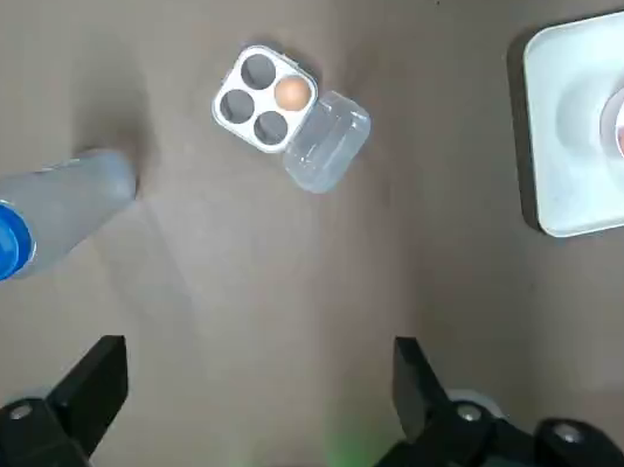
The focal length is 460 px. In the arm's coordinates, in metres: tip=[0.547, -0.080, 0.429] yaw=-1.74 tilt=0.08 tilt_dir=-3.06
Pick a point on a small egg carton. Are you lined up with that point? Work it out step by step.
Small egg carton: pixel (247, 109)
Spot straight below the gripper: (279, 168)
Gap right in the image ≈ -0.039 m
Gap up in the image ≈ 0.075 m
Image right, in the arm's axes = (cos(yaw), sin(yaw)) = (cos(-1.74), sin(-1.74)) = (-0.168, -0.986)
Image up, in the arm's axes = (-sin(yaw), cos(yaw)) = (0.986, -0.168)
Move = gap right × image right + gap up × image up = -0.039 × (-0.168, -0.986) + 0.075 × (0.986, -0.168) = (0.081, 0.026) m
New position = tip + move = (0.547, -0.080) + (0.081, 0.026) = (0.628, -0.054) m
Length of the move = √(0.081² + 0.026²) = 0.085 m
Lined up (within 0.02 m)? 0.085 ≥ 0.02, so no
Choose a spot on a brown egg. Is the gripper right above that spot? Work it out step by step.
Brown egg: pixel (291, 90)
Spot straight below the gripper: (279, 168)
Gap right in the image ≈ 0.014 m
Gap up in the image ≈ 0.096 m
Image right, in the arm's axes = (cos(yaw), sin(yaw)) = (cos(-1.74), sin(-1.74)) = (-0.168, -0.986)
Image up, in the arm's axes = (-sin(yaw), cos(yaw)) = (0.986, -0.168)
Move = gap right × image right + gap up × image up = 0.014 × (-0.168, -0.986) + 0.096 × (0.986, -0.168) = (0.092, -0.030) m
New position = tip + move = (0.547, -0.080) + (0.092, -0.030) = (0.639, -0.110) m
Length of the move = √(0.092² + (-0.030)²) = 0.097 m
Lined up (within 0.02 m)? 0.097 ≥ 0.02, so no
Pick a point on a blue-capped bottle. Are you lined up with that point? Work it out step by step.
Blue-capped bottle: pixel (23, 220)
Spot straight below the gripper: (279, 168)
Gap right in the image ≈ -0.199 m
Gap up in the image ≈ -0.008 m
Image right, in the arm's axes = (cos(yaw), sin(yaw)) = (cos(-1.74), sin(-1.74)) = (-0.168, -0.986)
Image up, in the arm's axes = (-sin(yaw), cos(yaw)) = (0.986, -0.168)
Move = gap right × image right + gap up × image up = -0.199 × (-0.168, -0.986) + (-0.008) × (0.986, -0.168) = (0.026, 0.198) m
New position = tip + move = (0.547, -0.080) + (0.026, 0.198) = (0.573, 0.118) m
Length of the move = √(0.026² + 0.198²) = 0.200 m
Lined up (within 0.02 m)? 0.200 ≥ 0.02, so no
